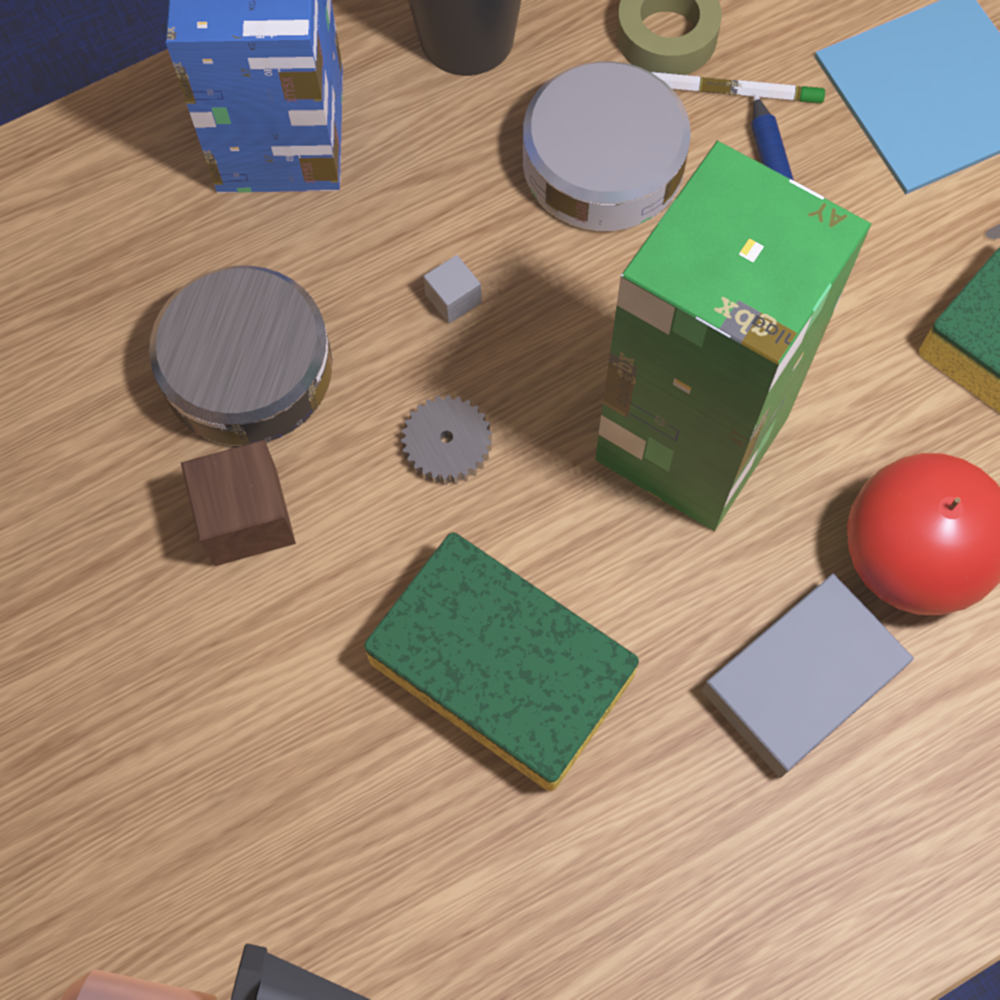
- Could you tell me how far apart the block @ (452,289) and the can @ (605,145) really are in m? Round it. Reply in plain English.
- I get 0.11 m.
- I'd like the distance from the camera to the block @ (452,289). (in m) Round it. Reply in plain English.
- About 0.74 m from the camera.
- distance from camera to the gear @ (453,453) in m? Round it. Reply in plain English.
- Estimated at 0.72 m.
